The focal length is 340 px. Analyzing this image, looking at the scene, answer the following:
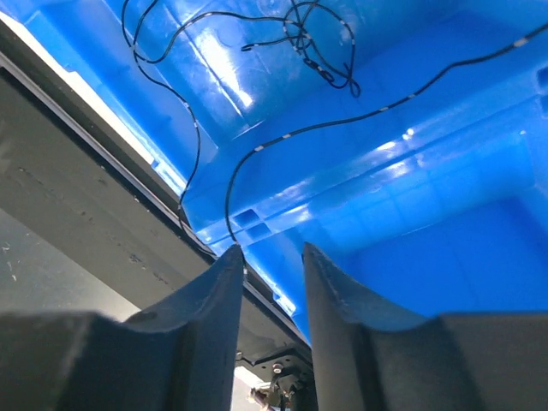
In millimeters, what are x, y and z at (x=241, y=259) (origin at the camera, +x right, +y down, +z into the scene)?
(-13, 20, 136)

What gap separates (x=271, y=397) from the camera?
0.506 m

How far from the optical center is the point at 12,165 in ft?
0.976

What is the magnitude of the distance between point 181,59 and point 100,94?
0.061m

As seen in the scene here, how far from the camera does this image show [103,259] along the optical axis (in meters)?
0.360

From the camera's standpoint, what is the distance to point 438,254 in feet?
0.874

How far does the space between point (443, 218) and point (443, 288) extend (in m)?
0.069

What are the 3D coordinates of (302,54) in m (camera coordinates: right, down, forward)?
(0.018, -0.102, 0.218)

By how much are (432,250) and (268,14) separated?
21.5 centimetres

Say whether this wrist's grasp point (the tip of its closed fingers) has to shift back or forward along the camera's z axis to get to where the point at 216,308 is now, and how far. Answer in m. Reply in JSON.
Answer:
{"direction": "back", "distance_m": 0.067}

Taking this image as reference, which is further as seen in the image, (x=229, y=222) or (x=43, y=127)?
(x=43, y=127)

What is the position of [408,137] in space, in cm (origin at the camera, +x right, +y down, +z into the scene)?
(5.4, -2.9, 13.5)

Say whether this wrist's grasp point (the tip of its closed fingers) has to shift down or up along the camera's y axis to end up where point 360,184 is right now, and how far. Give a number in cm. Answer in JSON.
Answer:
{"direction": "up", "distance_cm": 2.9}

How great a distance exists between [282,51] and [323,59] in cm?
2.7

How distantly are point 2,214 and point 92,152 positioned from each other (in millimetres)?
137

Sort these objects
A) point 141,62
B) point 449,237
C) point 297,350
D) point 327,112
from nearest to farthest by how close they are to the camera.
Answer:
point 327,112, point 141,62, point 449,237, point 297,350

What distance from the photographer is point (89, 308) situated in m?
0.421

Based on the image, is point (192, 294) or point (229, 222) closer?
point (192, 294)

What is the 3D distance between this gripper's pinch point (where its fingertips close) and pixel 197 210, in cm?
6.3

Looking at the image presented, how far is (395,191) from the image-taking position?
0.908 feet

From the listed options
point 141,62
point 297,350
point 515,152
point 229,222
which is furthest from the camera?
point 297,350

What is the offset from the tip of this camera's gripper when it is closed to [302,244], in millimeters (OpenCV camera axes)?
(28, 15, 168)

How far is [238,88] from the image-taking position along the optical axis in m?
0.236

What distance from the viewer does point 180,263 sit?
355 mm

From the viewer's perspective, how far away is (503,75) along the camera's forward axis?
12.2cm

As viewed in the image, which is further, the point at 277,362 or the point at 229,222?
the point at 277,362

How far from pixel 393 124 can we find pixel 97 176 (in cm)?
26.4
